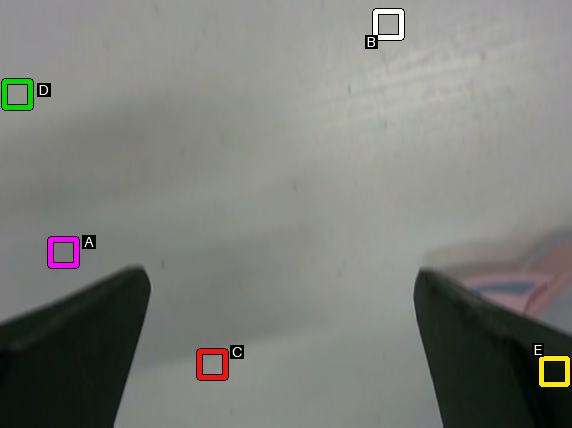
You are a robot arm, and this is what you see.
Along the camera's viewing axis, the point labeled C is 27 cm out.
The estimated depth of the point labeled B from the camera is 23 cm.
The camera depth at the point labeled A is 25 cm.
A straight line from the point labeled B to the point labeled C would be 22 cm long.
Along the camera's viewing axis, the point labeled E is 7 cm out.
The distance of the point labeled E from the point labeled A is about 25 cm.
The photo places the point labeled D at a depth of 23 cm.
